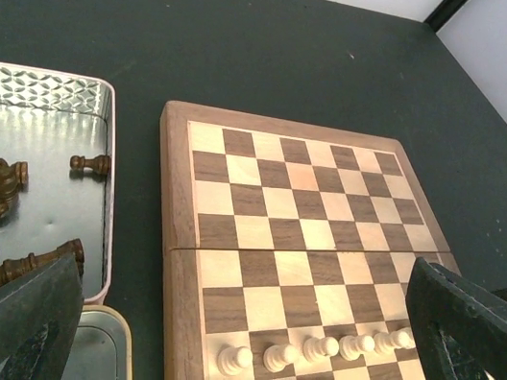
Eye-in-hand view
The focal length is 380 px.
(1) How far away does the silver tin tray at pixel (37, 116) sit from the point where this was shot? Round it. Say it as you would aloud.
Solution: thirty-one centimetres
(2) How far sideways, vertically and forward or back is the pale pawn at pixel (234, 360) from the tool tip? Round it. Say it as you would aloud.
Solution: left by one centimetre, then down by thirteen centimetres, then forward by seven centimetres
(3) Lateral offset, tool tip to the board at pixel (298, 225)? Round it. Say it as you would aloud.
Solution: right by four centimetres
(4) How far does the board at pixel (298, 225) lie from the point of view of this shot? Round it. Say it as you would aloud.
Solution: thirty-two centimetres
